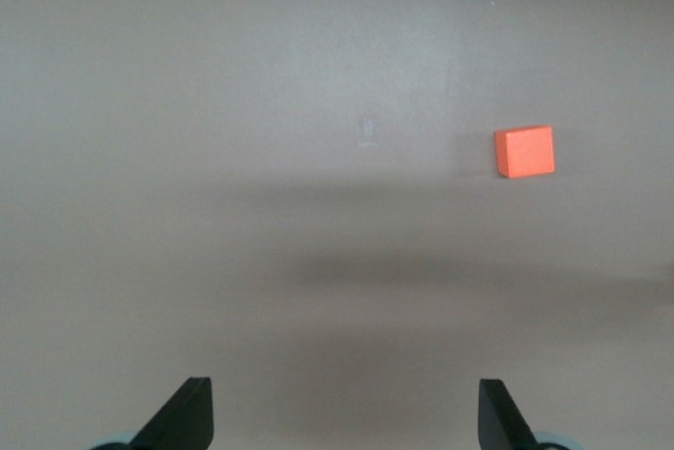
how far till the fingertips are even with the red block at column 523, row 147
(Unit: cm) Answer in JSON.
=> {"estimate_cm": 32.5}
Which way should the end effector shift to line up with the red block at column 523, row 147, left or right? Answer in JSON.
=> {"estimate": "right"}
